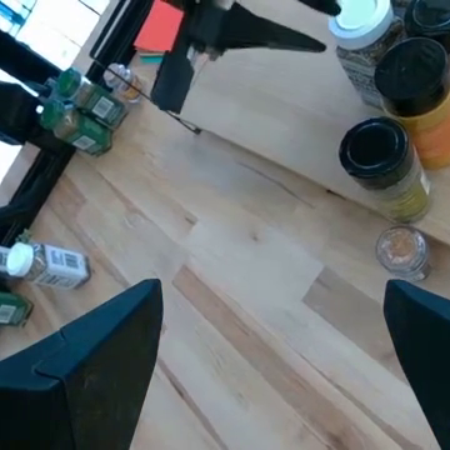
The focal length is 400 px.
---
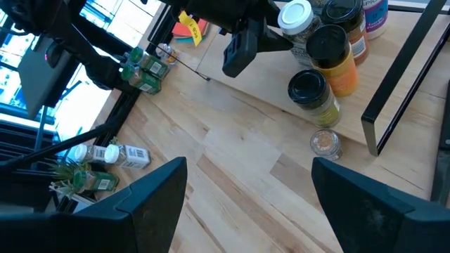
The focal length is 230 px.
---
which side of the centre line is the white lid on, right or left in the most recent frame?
left
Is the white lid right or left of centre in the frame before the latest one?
right
